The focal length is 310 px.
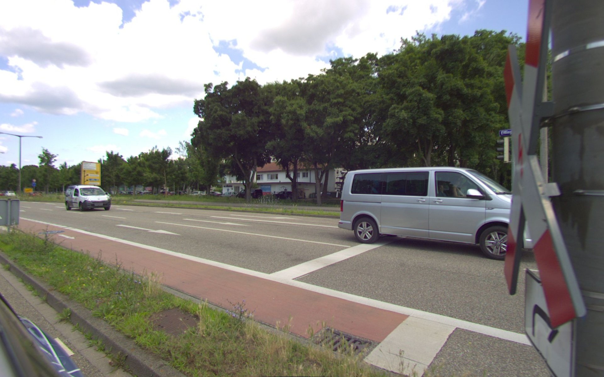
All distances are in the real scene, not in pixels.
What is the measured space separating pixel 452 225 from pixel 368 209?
2.02 meters

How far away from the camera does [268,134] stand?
33260 mm

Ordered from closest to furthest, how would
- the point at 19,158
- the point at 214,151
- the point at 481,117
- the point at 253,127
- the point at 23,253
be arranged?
the point at 23,253 < the point at 481,117 < the point at 253,127 < the point at 214,151 < the point at 19,158

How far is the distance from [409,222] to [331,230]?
232 centimetres

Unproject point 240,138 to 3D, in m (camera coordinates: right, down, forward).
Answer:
(-5.75, -4.87, 31.95)

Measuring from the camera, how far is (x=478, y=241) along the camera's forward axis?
6549 millimetres

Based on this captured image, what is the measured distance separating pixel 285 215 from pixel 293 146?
1305 centimetres

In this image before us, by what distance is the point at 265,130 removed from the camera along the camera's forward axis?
36559 millimetres

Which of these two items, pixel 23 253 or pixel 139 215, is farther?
pixel 139 215

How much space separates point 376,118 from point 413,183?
1700cm

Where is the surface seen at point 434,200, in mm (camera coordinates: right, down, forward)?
(3092, 283, 7058)

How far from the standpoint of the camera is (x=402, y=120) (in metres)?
20.2

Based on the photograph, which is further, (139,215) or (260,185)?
(260,185)

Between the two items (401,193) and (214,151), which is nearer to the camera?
(401,193)

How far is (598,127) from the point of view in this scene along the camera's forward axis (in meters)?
17.5

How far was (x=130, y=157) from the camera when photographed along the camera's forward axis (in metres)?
56.1

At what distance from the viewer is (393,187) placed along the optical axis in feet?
25.5

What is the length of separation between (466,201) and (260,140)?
2837 centimetres

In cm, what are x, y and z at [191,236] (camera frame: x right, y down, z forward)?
(-327, 147, 969)

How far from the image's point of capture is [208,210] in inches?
836

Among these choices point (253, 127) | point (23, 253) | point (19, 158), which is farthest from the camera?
point (19, 158)

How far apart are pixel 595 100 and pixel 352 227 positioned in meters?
19.1

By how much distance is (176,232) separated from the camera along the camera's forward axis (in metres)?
10.4
